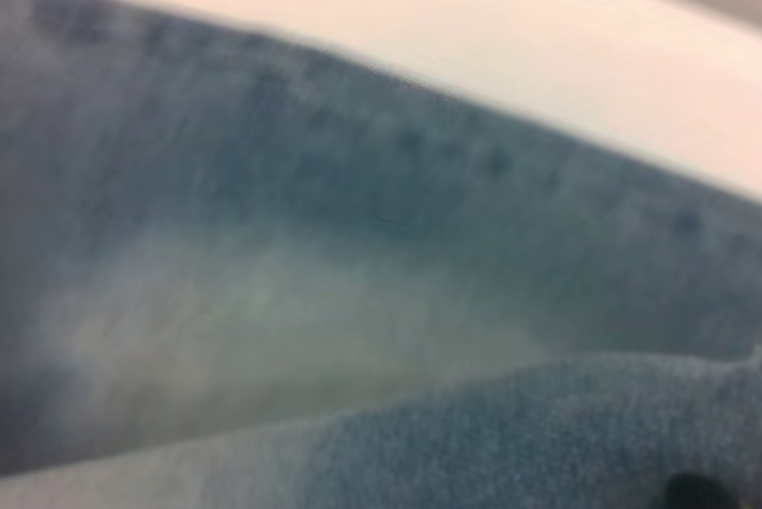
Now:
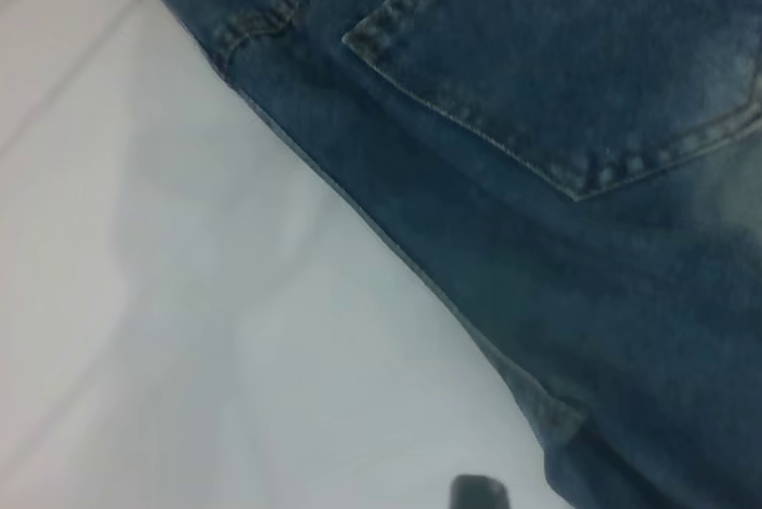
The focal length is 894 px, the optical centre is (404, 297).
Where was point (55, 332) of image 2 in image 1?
out of view
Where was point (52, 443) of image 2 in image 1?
out of view
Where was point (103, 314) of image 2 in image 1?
out of view
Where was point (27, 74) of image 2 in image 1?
out of view
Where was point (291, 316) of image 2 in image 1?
out of view
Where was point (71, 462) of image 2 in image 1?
out of view
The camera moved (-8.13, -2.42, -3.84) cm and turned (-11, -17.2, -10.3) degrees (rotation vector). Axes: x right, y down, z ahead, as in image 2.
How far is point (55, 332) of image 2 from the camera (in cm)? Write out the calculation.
In image 1: out of view, so can't triangulate
Depth ≈ 36.5 cm
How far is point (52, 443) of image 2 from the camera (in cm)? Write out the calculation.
In image 1: out of view, so can't triangulate
Depth ≈ 35.0 cm
